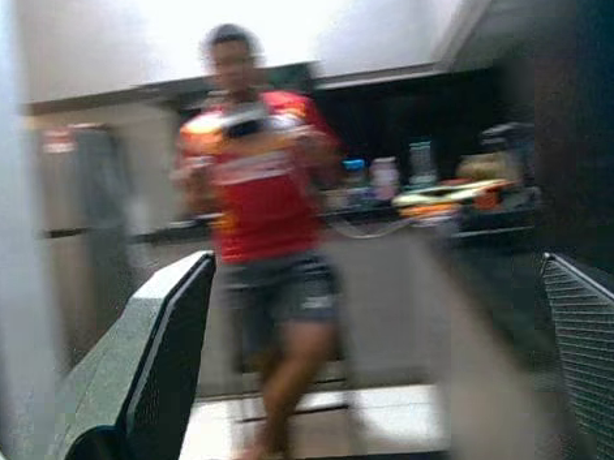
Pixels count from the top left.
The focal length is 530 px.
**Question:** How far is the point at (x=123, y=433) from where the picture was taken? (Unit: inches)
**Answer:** 3in, roughly.

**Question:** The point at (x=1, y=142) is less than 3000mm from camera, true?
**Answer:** yes

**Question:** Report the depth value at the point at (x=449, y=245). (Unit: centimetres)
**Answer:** Its depth is about 93cm.

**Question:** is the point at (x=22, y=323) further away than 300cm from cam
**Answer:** no

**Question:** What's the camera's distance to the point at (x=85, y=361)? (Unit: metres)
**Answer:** It's roughly 0.08m from the lens.

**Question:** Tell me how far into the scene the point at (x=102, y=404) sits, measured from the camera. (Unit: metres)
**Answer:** The depth is 0.07m.

